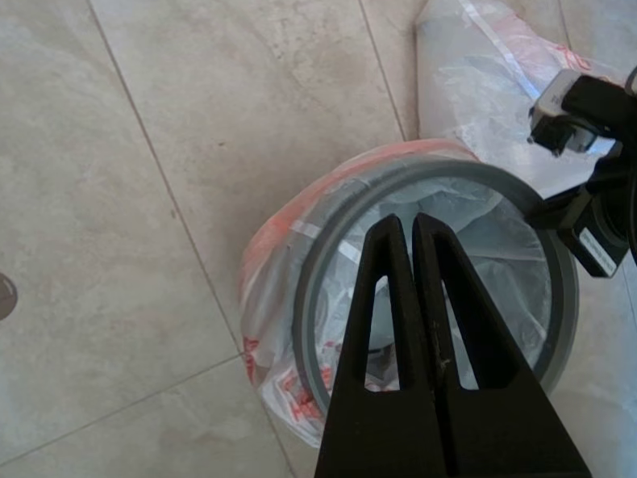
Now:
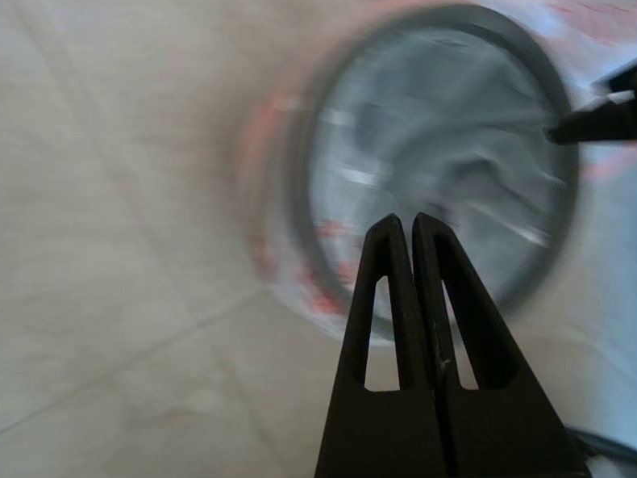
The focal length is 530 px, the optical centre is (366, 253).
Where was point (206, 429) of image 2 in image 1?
[236, 456]
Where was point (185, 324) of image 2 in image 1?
[226, 352]
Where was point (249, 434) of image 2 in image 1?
[276, 465]
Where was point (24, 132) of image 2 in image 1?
[102, 170]
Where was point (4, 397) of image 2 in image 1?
[57, 410]
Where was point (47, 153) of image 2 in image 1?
[119, 189]
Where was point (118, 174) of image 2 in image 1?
[179, 211]
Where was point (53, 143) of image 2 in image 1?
[125, 181]
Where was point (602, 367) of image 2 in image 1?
[626, 426]
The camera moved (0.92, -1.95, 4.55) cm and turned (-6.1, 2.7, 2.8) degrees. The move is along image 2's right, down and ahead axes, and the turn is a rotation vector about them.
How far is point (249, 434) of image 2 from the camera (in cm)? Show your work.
Same point in image 1: (276, 465)
Lens distortion: small
Without the rotation = (276, 465) rotated by (6.1, -2.7, -2.8) degrees = (263, 408)
Disparity in y = 408 − 434 = -26 px
Pixels from centre = 408 − 253 = 155 px
Depth = (focal length × move down − pixels from centre × move ahead) ÷ disparity = (530 × (-1.95) − 155 × 4.55) ÷ (-26) = (-1033.5 − 705.25) ÷ (-26) = -1738.75 ÷ (-26) = 66.9 cm
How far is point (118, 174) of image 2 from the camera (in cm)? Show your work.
Same point in image 1: (179, 211)
Lens distortion: small
Without the rotation = (179, 211) rotated by (6.1, -2.7, -2.8) degrees = (144, 162)
Disparity in x = 144 − 118 = 26 px
Pixels from centre = 144 − 366 = -222 px
Depth = (focal length × move right − pixels from centre × move ahead) ÷ disparity = (530 × 0.92 − (-222) × 4.55) ÷ 26 = (487.6 − (-1010.1)) ÷ 26 = 1497.7 ÷ 26 = 57.6 cm
